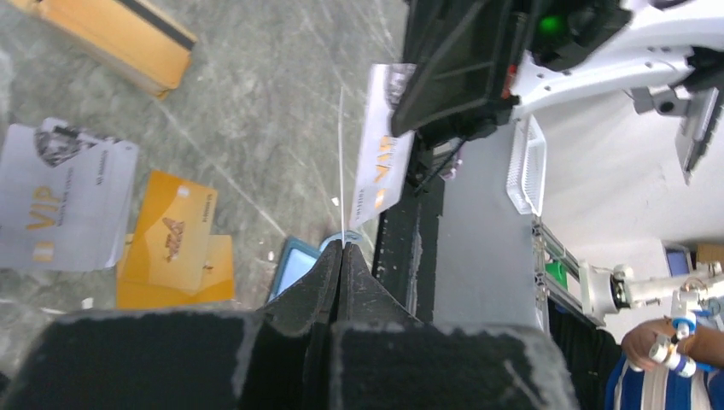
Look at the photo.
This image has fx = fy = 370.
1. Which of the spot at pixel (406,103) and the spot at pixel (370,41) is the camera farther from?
The spot at pixel (370,41) sits farther back.
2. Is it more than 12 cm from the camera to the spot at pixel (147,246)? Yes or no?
yes
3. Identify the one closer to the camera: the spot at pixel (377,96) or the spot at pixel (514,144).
It looks like the spot at pixel (377,96) is nearer.
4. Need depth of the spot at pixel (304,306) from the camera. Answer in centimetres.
The spot at pixel (304,306) sits about 8.3 cm away.
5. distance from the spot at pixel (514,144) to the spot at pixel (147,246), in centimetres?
I get 82.1 cm.
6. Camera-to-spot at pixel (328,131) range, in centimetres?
The spot at pixel (328,131) sits about 43.4 cm away.
